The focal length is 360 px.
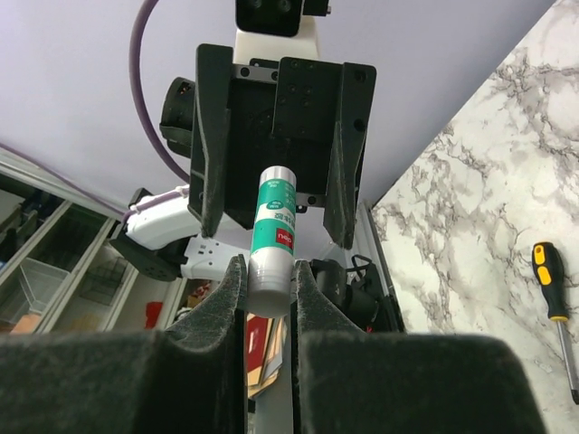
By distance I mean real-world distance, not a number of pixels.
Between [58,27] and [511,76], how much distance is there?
0.762 meters

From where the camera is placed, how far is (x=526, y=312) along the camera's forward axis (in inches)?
15.19

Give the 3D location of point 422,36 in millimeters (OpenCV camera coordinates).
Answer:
(227, -321, 615)

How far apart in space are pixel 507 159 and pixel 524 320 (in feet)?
0.759

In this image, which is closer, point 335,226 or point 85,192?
point 335,226

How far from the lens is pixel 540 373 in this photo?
13.74 inches

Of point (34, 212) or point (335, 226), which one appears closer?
point (335, 226)

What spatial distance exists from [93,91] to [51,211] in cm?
242.7

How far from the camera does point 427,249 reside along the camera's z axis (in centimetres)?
57.0

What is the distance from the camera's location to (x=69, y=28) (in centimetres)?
60.4

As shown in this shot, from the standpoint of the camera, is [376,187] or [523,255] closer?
[523,255]

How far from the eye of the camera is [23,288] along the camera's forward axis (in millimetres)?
2073

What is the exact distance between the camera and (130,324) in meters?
2.499

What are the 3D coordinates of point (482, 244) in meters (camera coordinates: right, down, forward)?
(0.258, 0.034, 0.477)

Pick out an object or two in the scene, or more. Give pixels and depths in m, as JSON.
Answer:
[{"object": "green-and-white glue stick", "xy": [274, 227], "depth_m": 0.151}, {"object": "small yellow-and-black screwdriver", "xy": [551, 298], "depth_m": 0.352}]

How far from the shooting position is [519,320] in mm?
389

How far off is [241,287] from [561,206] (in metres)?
0.437

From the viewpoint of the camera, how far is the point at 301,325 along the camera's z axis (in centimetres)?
7.9
